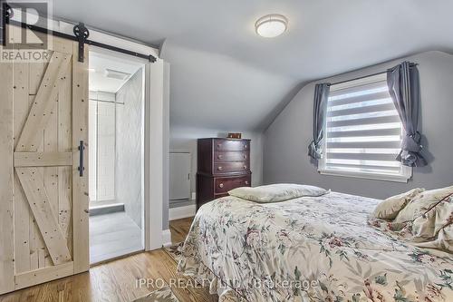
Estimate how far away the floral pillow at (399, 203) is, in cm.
139.4
